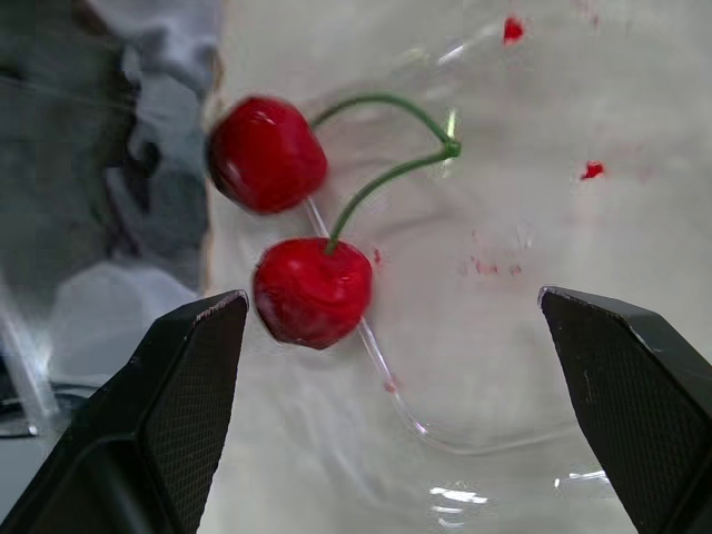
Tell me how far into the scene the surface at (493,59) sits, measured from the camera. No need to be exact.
5 in
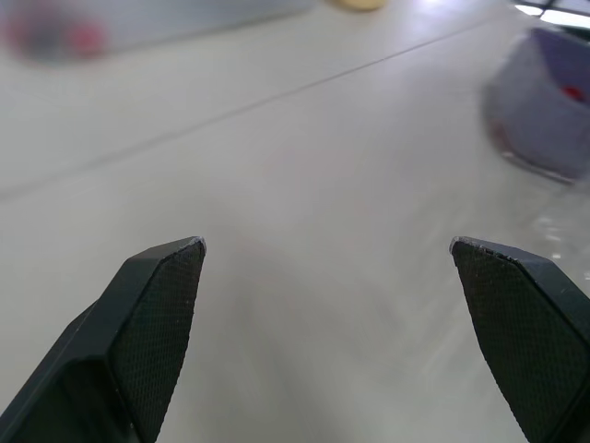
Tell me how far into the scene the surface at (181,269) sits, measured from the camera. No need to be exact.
3 in
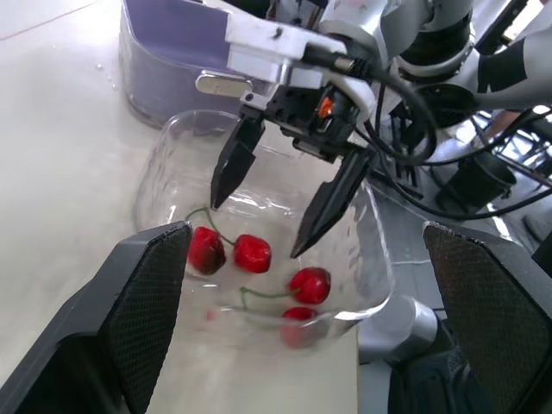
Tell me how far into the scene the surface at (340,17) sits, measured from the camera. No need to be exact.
8 in
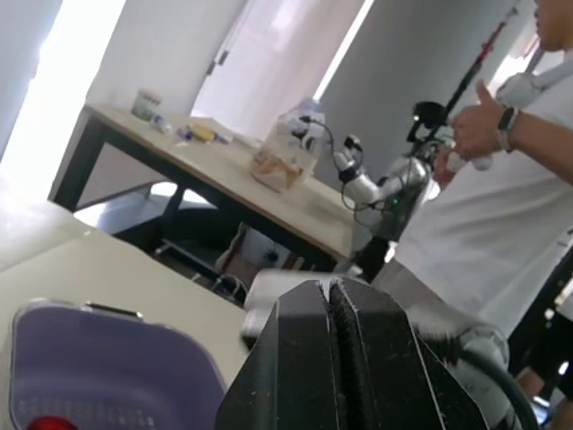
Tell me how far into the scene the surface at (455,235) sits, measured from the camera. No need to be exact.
41 in
